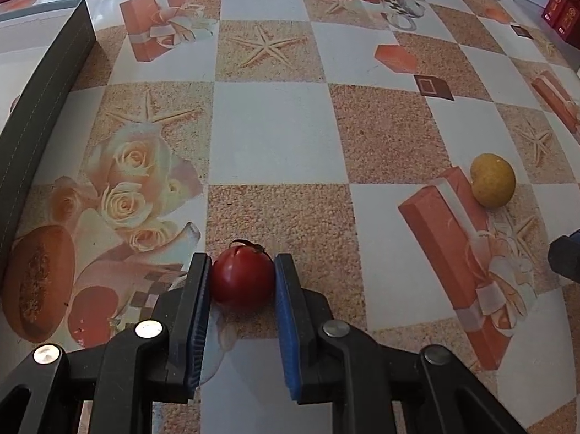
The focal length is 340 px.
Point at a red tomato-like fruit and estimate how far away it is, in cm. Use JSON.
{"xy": [243, 278], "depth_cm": 10.5}
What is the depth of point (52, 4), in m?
0.18
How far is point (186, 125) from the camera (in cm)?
16.4
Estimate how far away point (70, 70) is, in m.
0.17
